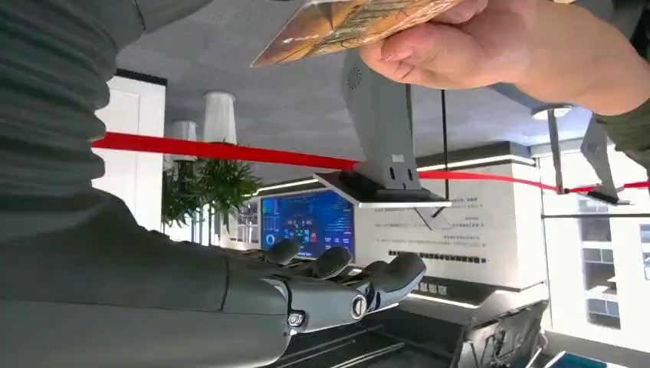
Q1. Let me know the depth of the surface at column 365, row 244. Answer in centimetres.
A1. 665.5 cm.

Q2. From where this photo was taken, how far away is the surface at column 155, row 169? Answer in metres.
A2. 2.428 m.

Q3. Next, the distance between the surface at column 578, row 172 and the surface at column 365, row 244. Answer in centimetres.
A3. 370.5 cm.

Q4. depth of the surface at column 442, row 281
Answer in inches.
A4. 208.9 in.

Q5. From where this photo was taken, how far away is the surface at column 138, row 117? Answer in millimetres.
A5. 2369 mm.

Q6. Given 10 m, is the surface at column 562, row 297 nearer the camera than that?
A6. Yes.

